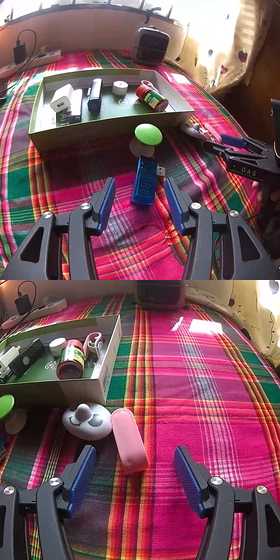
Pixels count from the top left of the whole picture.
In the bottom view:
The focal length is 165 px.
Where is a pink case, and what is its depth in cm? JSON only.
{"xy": [129, 441], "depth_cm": 11.1}
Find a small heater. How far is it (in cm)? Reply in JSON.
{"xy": [160, 284], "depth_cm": 27.7}
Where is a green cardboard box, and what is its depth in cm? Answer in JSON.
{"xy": [81, 386], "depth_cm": 13.8}
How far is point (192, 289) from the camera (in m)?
0.39
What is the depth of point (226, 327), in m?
0.27
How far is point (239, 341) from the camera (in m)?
0.24
